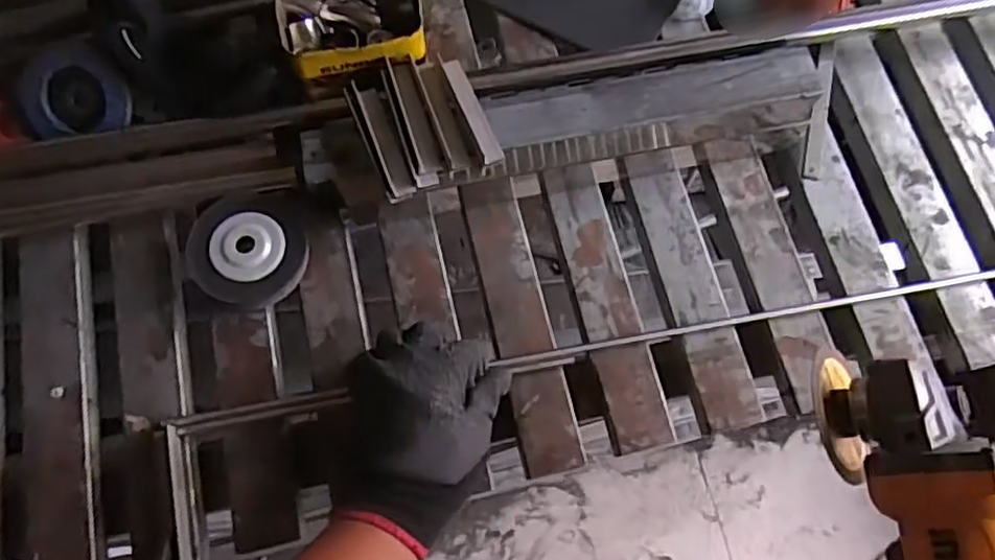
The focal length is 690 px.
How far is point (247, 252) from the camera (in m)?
0.56
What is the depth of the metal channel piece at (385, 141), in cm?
55.6
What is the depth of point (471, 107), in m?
0.56
